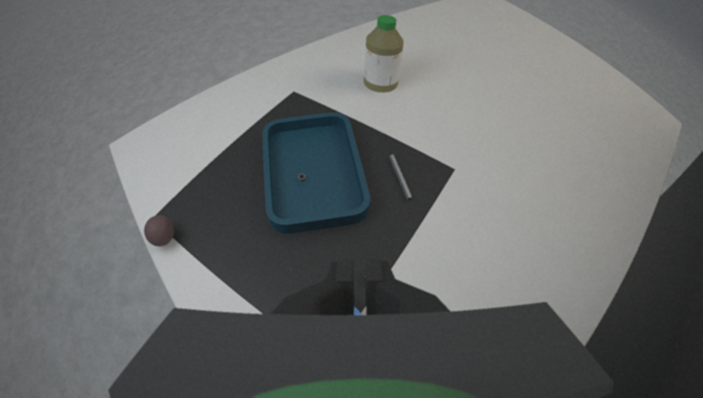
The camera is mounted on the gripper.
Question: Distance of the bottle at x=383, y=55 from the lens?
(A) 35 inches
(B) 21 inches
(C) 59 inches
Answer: (B) 21 inches

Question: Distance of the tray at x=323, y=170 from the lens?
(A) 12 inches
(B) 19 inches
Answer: (B) 19 inches

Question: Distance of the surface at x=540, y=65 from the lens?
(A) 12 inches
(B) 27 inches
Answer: (B) 27 inches

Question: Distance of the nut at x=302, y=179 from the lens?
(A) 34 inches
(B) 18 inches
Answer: (B) 18 inches

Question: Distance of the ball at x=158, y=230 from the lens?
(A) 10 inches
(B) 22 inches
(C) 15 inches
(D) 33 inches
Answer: (C) 15 inches

